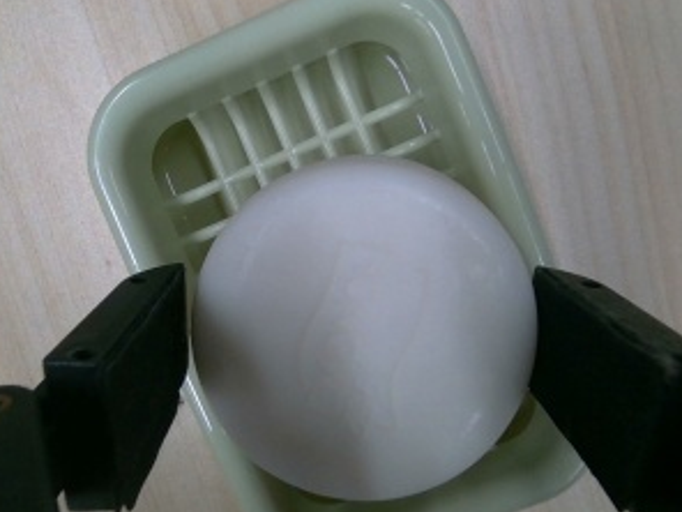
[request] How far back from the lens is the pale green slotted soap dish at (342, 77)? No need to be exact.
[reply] Approx. 12 centimeters.
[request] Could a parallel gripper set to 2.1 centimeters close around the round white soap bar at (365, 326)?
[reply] No.
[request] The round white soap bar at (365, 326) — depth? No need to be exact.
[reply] Approx. 7 centimeters.
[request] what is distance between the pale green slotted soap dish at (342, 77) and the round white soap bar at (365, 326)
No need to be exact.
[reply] Approx. 7 centimeters.
